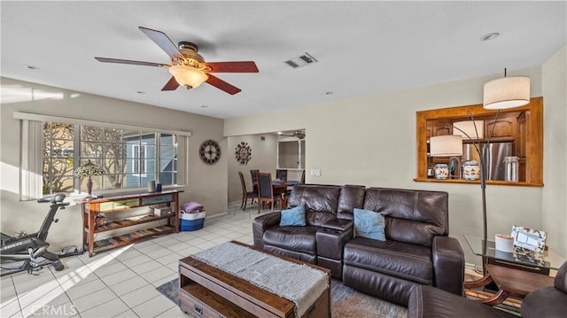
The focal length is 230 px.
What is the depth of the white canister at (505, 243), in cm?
202.0
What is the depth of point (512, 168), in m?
2.82
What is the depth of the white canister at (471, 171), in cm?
292.2
